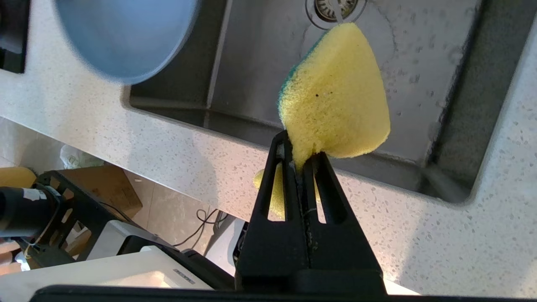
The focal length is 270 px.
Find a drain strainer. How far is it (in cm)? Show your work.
Location: (319, 20)
Edges: (307, 14), (360, 14)
Size in the image = 360 − 307 = 53 px
Actual size ≈ 10.2 cm
Distance from the camera = focal length × actual size / size in the image = 270 × 10.2 / 53 = 52.0 cm
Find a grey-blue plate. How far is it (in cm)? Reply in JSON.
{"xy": [127, 34], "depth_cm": 28.9}
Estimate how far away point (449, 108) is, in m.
0.438
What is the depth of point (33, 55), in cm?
53.6
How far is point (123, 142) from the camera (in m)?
0.449
